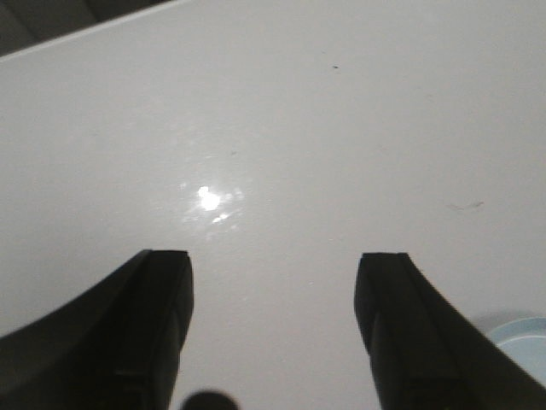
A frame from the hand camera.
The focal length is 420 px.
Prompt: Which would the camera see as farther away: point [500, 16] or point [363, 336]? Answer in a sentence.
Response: That would be point [500, 16].

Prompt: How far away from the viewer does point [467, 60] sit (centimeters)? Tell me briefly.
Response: 48.7 cm from the camera.

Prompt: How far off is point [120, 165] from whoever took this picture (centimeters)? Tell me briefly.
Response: Looks like 48.0 cm.

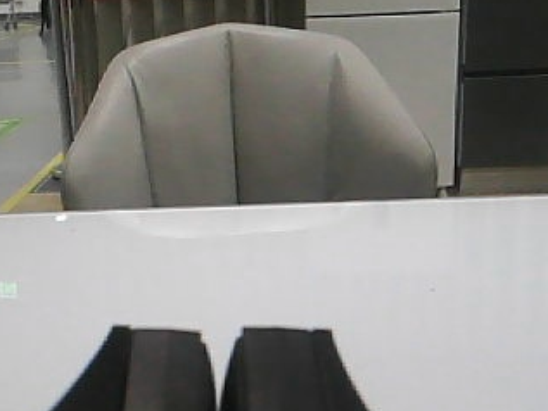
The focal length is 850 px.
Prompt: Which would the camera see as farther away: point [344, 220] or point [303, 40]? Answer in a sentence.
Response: That would be point [303, 40].

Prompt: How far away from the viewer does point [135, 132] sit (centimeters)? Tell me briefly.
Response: 114.1 cm from the camera.

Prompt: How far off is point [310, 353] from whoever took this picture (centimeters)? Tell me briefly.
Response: Looks like 10.8 cm.

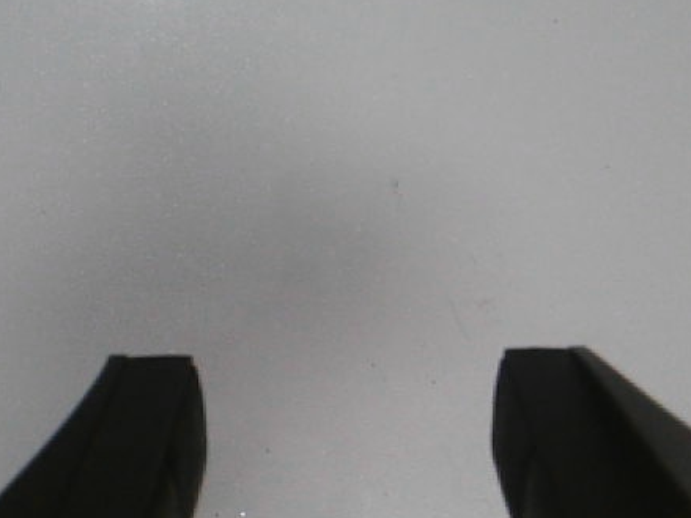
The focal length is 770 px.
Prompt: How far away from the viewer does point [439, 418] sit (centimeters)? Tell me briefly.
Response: 31.8 cm from the camera.

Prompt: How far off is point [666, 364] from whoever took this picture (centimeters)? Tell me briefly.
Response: Looks like 32.5 cm.

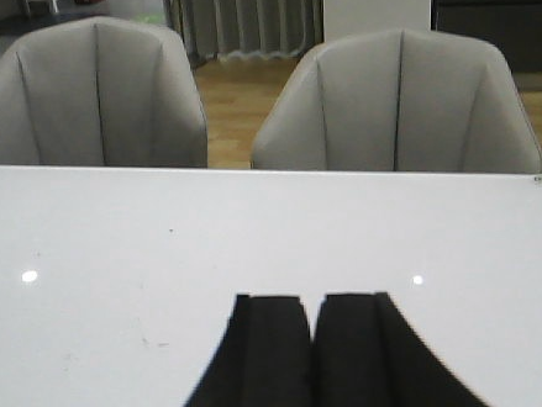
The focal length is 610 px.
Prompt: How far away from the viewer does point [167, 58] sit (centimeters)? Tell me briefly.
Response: 121.3 cm from the camera.

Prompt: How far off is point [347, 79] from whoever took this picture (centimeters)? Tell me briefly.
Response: Looks like 106.4 cm.

